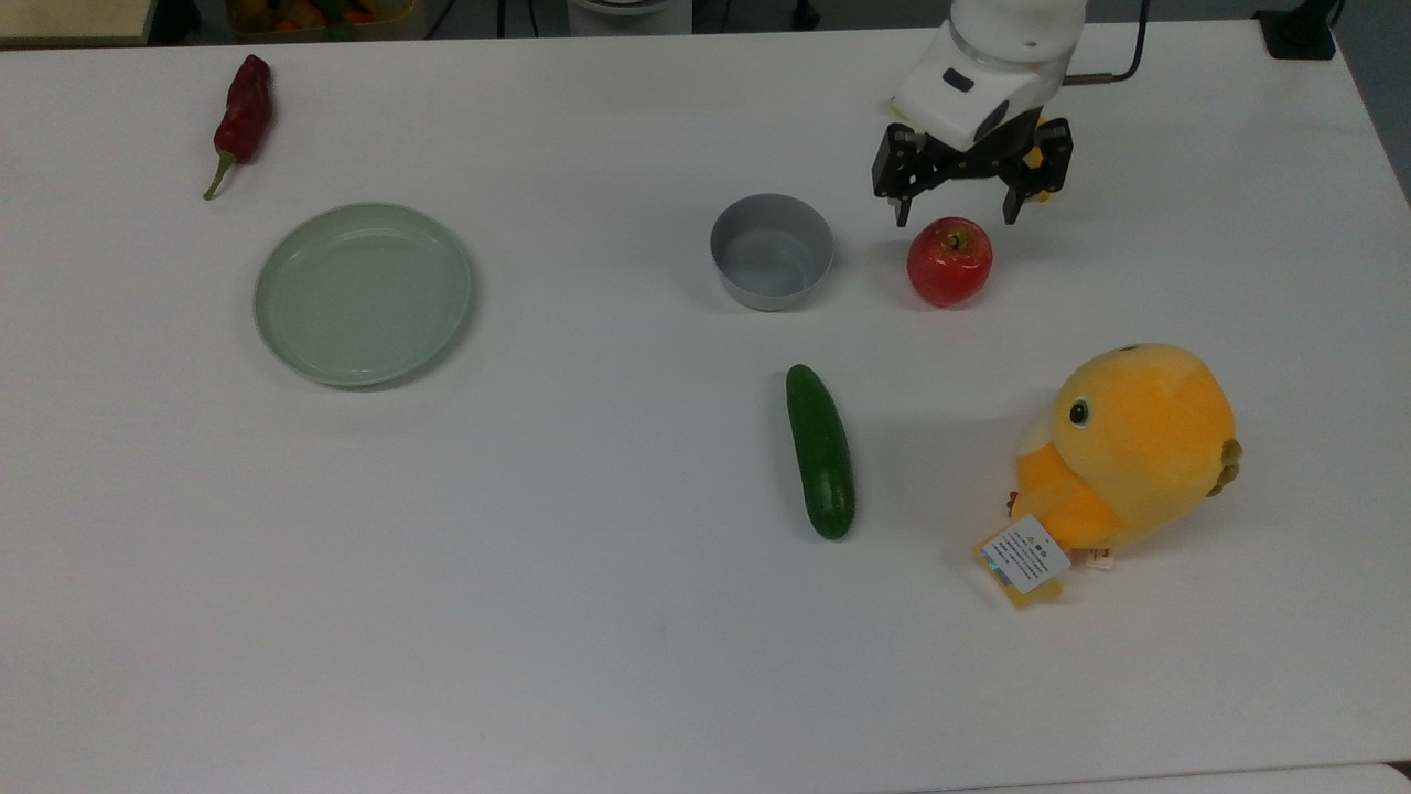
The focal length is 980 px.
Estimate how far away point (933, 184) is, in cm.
79.3
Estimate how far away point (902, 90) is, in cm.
66.9
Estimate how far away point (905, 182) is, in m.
0.81
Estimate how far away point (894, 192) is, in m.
0.82
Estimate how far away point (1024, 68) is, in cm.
64.8
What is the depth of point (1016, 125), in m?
0.71
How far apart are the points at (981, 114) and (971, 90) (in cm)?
1.8
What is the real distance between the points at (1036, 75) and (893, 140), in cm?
13.8
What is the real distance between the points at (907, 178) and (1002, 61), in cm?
17.8
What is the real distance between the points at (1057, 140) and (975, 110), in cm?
14.7
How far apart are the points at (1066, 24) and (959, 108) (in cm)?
8.1
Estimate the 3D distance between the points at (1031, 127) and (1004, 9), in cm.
12.7
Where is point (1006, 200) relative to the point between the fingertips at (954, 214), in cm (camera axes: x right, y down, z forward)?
4.3, -1.0, -1.1
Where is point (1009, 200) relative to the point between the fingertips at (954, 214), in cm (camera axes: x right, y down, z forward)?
4.3, -0.9, -1.6
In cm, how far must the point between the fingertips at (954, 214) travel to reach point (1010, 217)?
4.7
